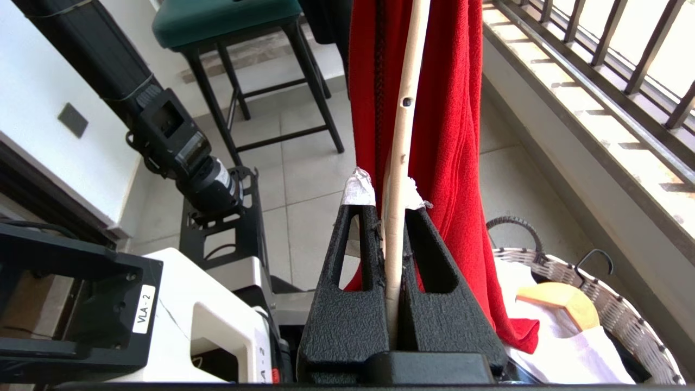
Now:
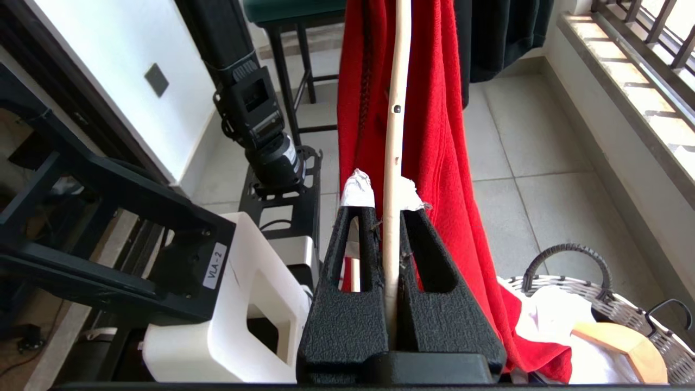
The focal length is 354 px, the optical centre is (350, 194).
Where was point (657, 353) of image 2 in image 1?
[588, 301]
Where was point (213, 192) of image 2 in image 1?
[158, 227]
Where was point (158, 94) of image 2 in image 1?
[77, 135]
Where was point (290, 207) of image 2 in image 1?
[232, 231]
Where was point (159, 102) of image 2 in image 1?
[79, 143]
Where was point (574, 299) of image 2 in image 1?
[515, 267]
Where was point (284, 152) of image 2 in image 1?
[216, 176]
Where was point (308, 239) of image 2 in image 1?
[255, 259]
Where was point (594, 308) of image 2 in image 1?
[533, 272]
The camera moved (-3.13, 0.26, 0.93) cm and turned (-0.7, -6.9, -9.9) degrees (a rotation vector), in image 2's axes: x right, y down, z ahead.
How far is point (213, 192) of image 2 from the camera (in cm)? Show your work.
Match in image 1: (158, 227)
Lens distortion: small
With the camera's turn undone = (158, 227) rotated by (0.7, 6.9, 9.9) degrees = (208, 193)
Parallax in x = 208 - 213 = -5 px, too small to triangulate
Estimated depth: about 138.8 cm
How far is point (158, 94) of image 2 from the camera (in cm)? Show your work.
Match in image 1: (77, 135)
Lens distortion: small
With the camera's turn undone = (77, 135) rotated by (0.7, 6.9, 9.9) degrees = (152, 96)
Parallax in x = 152 - 158 = -6 px, too small to triangulate
Estimated depth: about 124.7 cm
